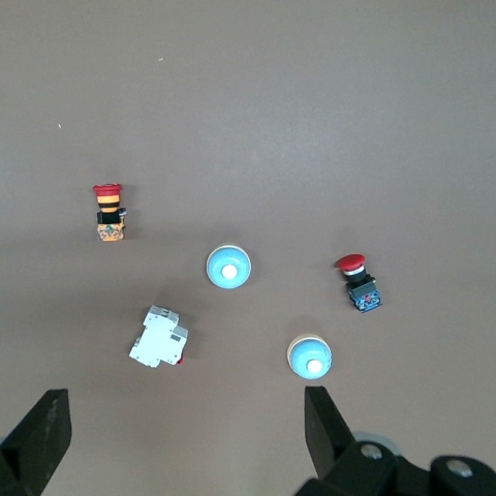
0.03 m wide hole, the white breaker pass or not
no
Please tell me the depth of the orange-bodied red button near (109, 212) as seen from the camera. Use metres.
I'd say 0.544 m.
So how far away from us is the white breaker in this picture? Use metres.
Around 0.566 m.
Depth reading at the blue-bodied red push button near (361, 282)? Use metres.
Close to 0.561 m.
